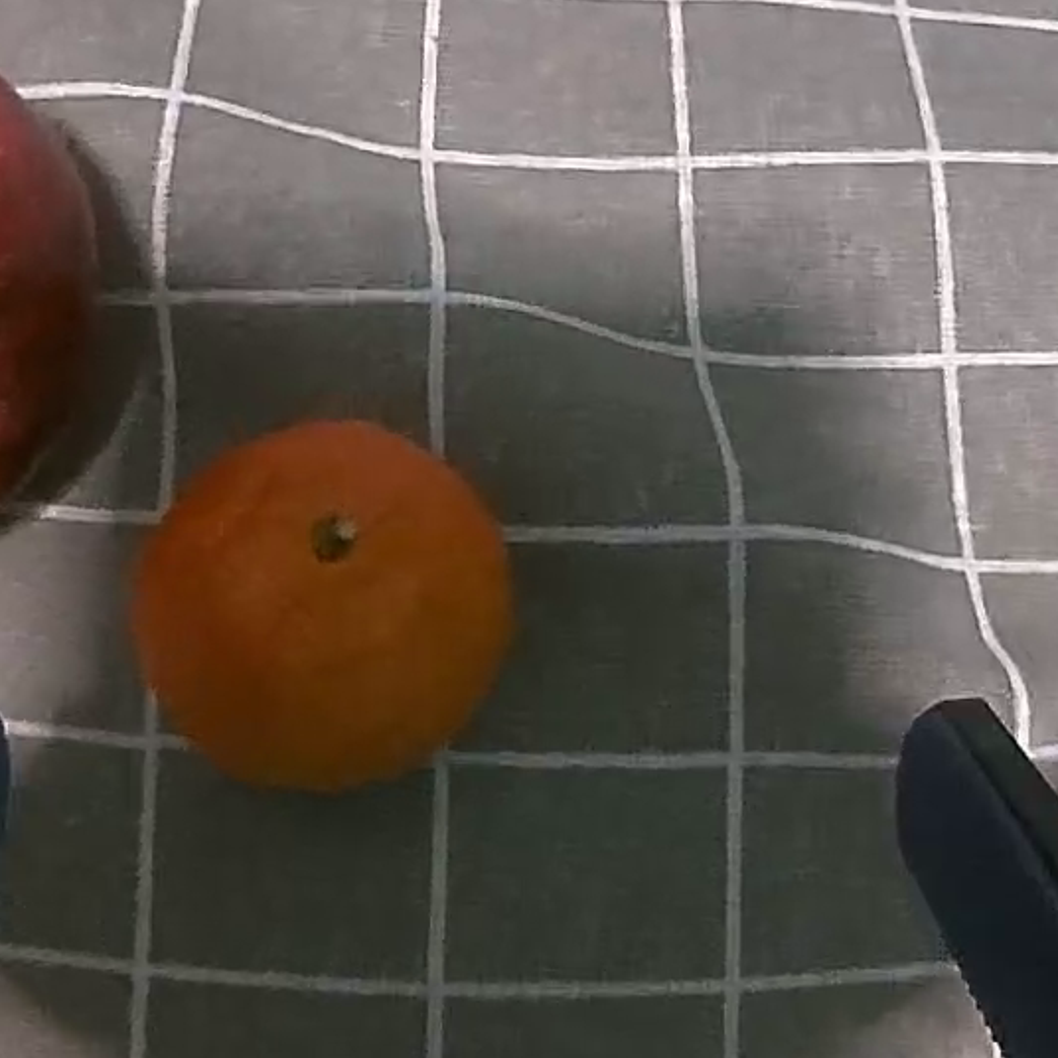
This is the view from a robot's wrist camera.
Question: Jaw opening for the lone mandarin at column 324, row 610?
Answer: 4.2 cm

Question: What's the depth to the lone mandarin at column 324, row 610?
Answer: 12.8 cm

